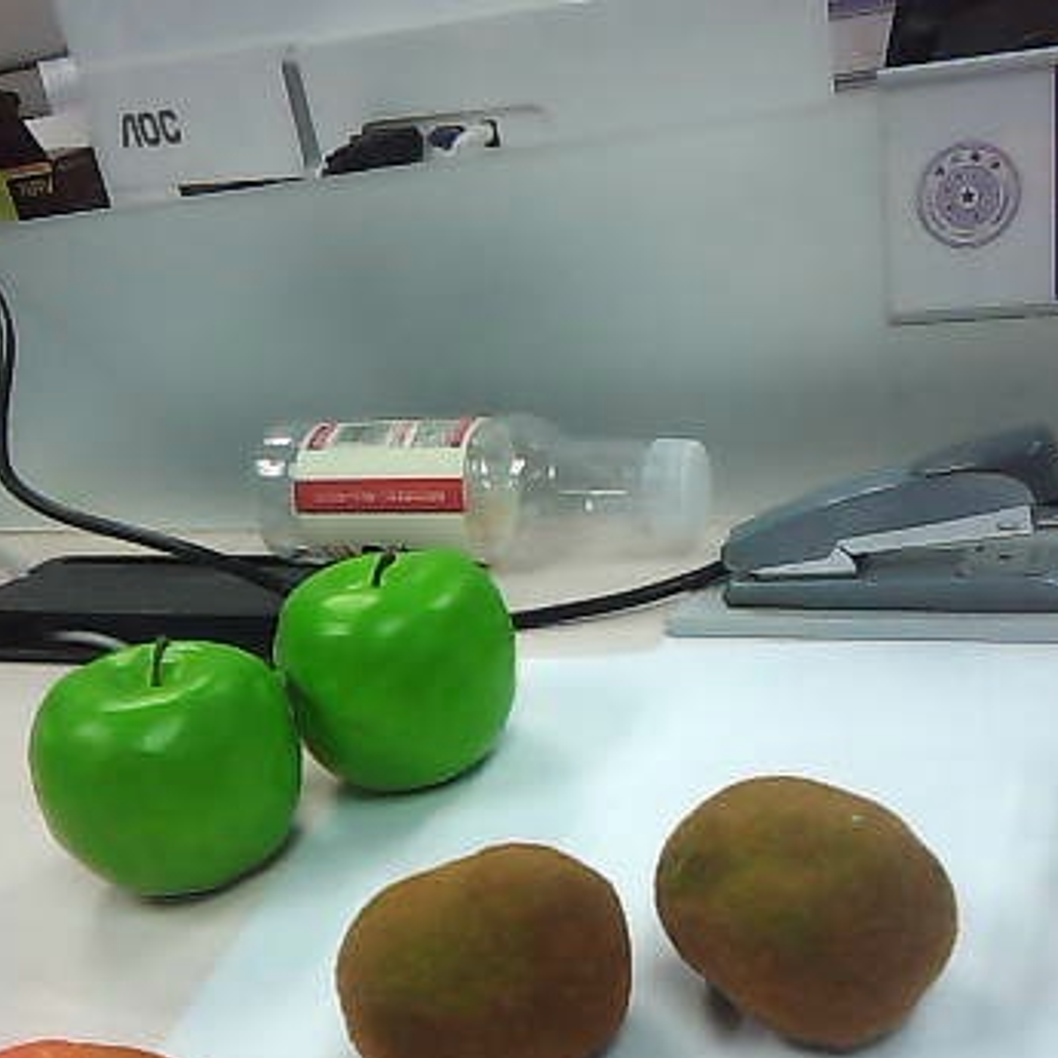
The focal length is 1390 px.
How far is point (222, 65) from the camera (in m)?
0.830
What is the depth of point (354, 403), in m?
0.672
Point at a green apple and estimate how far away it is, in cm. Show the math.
Position in the image: (164, 743)
Edge pixels: (37, 801), (296, 737)
Size in pixels = √((296 - 37)² + (801 - 737)²) = 267 px
Physical size ≈ 7.8 cm
Distance = focal length × physical size / size in pixels = 1390 × 7.8 / 267 = 40.6 cm
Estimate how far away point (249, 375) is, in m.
0.686
